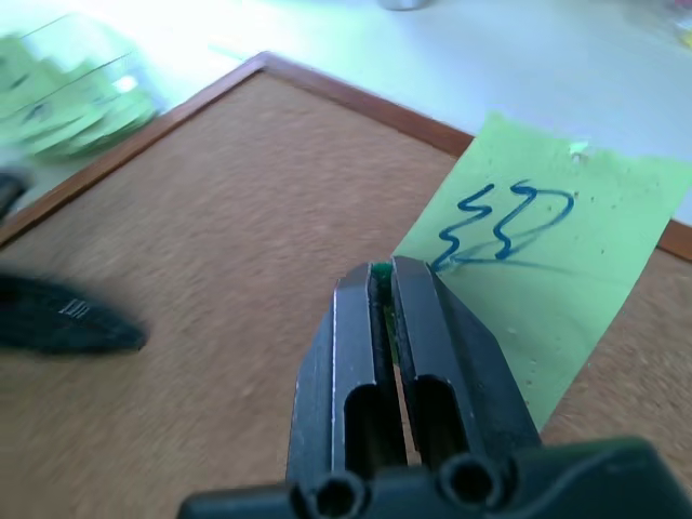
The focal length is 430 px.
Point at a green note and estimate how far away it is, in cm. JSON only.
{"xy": [539, 231], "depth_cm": 11.3}
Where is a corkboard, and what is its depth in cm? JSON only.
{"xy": [222, 235], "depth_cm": 22.8}
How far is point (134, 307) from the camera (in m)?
0.207
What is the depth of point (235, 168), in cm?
25.9
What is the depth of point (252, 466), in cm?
16.1
